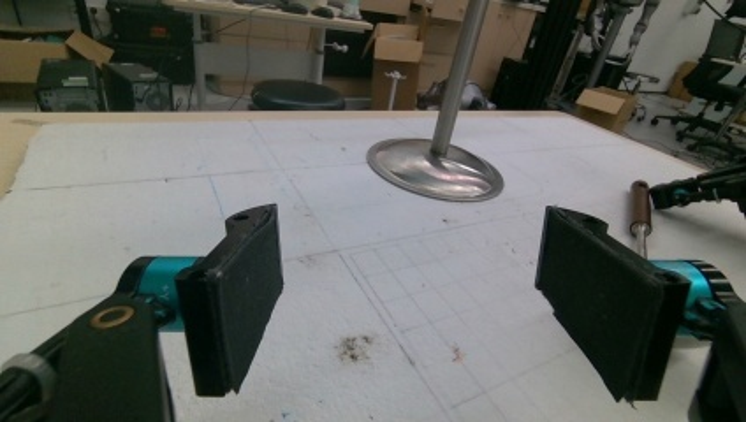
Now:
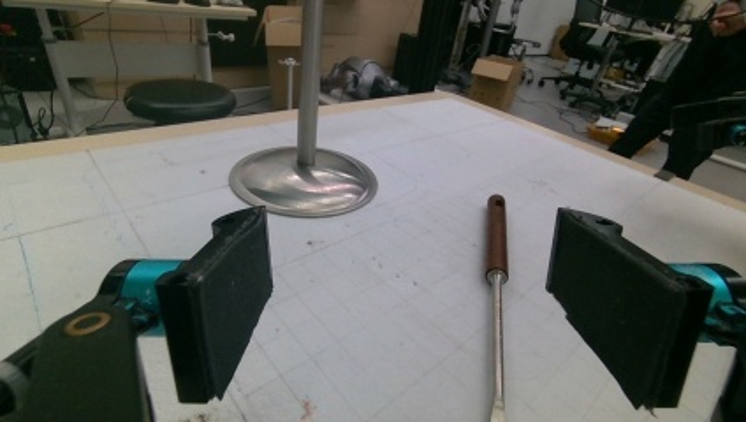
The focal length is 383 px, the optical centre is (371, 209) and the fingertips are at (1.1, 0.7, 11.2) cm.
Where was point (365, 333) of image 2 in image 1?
[504, 304]
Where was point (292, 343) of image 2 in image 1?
[438, 299]
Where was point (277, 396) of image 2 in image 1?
[429, 338]
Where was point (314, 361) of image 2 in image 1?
[459, 317]
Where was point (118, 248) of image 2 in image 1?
[282, 197]
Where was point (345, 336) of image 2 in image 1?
[487, 303]
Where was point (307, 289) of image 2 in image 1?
[446, 257]
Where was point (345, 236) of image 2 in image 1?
[477, 220]
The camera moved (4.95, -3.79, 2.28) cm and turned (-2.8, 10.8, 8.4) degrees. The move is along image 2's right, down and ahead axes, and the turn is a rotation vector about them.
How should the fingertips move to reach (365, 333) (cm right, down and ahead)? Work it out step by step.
In image 1: (504, 304)
Lens distortion: small
Corrected for the turn = (504, 304) rotated by (2.8, -10.8, -8.4) degrees = (437, 266)
Disparity in x = 437 - 365 = 72 px
Pixels from centre = 437 - 371 = 66 px
Depth = (focal length * move right - pixels from centre * move ahead) / disparity = (383 * 4.95 - 66 * 2.28) / 72 = (1895.85 - 150.48) / 72 = 1745.37 / 72 = 24.2 cm
Right of the camera = (x - centre x) * depth / focal length = (365 - 371) * 24.2 / 383 = -0.4 cm
Down from the camera = (y - centre y) * depth / focal length = (333 - 209) * 24.2 / 383 = 7.8 cm
Offset = (right, down, depth) - fingertips = (-0.4, 7.8, 24.2) - (1.1, 0.7, 11.2) = (-1.5, 7.1, 13.0) cm
Is that point where the fingertips would close? no
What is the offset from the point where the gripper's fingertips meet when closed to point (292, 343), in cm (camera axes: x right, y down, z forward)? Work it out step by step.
In image 1: (438, 299)
Lens distortion: small
Corrected for the turn = (438, 299) rotated by (2.8, -10.8, -8.4) degrees = (376, 273)
Disparity in x = 376 - 292 = 84 px
Pixels from centre = 376 - 371 = 5 px
Depth = (focal length * move right - pixels from centre * move ahead) / disparity = (383 * 4.95 - 5 * 2.28) / 84 = (1895.85 - 11.4) / 84 = 1884.45 / 84 = 22.4 cm
Right of the camera = (x - centre x) * depth / focal length = (292 - 371) * 22.4 / 383 = -4.6 cm
Down from the camera = (y - centre y) * depth / focal length = (343 - 209) * 22.4 / 383 = 7.8 cm
Offset = (right, down, depth) - fingertips = (-4.6, 7.8, 22.4) - (1.1, 0.7, 11.2) = (-5.7, 7.1, 11.2) cm
Is that point where the fingertips would close? no
